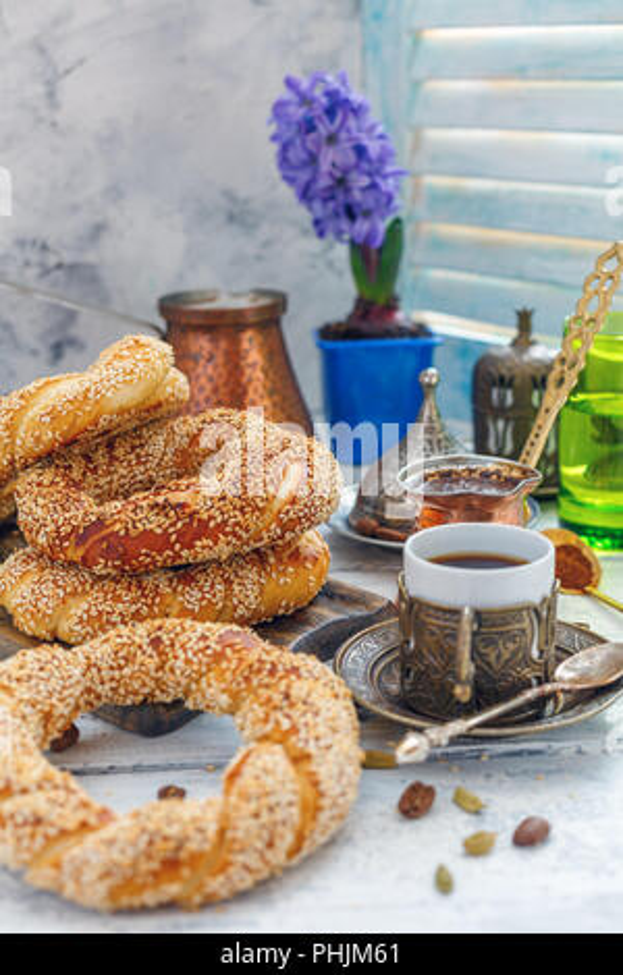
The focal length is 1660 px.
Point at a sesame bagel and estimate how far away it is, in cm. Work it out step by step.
Position in the image: (177, 492)
Edges: (19, 517), (335, 471)
Apparent span = sqrt((335 - 19)^2 + (517 - 471)^2) = 319 px
Physical span: about 13.6 cm
Distance from the camera = focal length * physical span / apparent span = 1660 * 13.6 / 319 = 70.8 cm
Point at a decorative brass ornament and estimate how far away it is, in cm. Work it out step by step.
Position in the image: (513, 399)
Edges: (518, 312), (536, 492)
Apparent span = sqrt((536 - 518)^2 + (492 - 312)^2) = 181 px
Physical span: about 9.8 cm
Distance from the camera = focal length * physical span / apparent span = 1660 * 9.8 / 181 = 89.9 cm
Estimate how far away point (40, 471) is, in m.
0.744
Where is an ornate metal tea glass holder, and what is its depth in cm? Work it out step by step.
Position in the image: (472, 654)
Edges: (401, 664), (553, 639)
Apparent span = sqrt((553 - 401)^2 + (664 - 639)^2) = 154 px
Physical span: about 5.9 cm
Distance from the camera = focal length * physical span / apparent span = 1660 * 5.9 / 154 = 63.6 cm
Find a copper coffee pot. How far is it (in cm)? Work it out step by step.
Position in the image: (235, 351)
Edges: (177, 293), (310, 432)
Apparent span = sqrt((310 - 177)^2 + (432 - 293)^2) = 192 px
Physical span: about 10.7 cm
Distance from the camera = focal length * physical span / apparent span = 1660 * 10.7 / 192 = 92.5 cm
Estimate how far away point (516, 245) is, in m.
0.996
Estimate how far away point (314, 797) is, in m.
0.586
